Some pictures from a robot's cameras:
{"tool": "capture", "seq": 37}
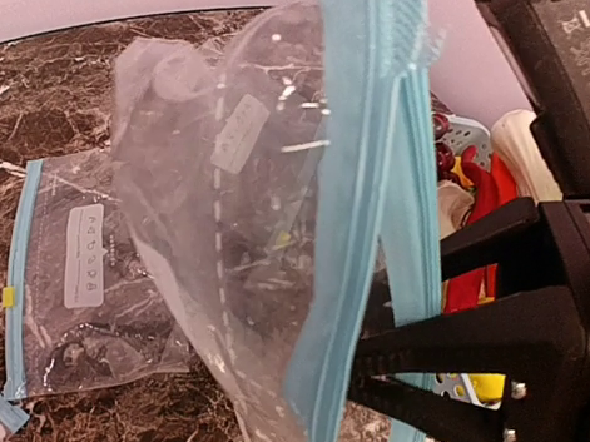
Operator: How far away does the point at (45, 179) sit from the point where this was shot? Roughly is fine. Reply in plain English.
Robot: The depth of the point at (45, 179) is 32 cm.
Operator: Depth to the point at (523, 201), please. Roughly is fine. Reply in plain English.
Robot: The scene depth at the point at (523, 201) is 13 cm.
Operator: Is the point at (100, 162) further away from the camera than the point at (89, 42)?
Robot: no
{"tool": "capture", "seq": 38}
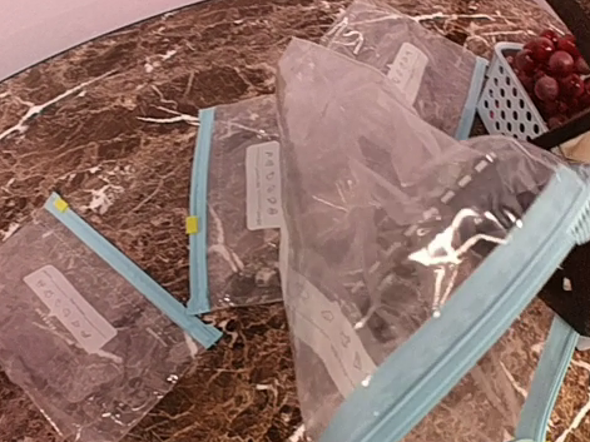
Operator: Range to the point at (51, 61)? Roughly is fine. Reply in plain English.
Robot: The distance from the camera to the point at (51, 61) is 44 cm.
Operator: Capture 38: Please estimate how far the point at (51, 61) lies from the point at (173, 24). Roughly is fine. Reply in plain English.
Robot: The 3D distance between the point at (51, 61) and the point at (173, 24) comes to 16 cm.
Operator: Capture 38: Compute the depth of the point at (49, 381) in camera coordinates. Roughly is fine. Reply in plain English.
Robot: The scene depth at the point at (49, 381) is 27 cm.
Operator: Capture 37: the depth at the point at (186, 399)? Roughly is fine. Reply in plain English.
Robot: The estimated depth of the point at (186, 399) from the camera is 27 cm.
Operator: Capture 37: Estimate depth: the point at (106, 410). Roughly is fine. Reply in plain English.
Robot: The point at (106, 410) is at a depth of 24 cm.
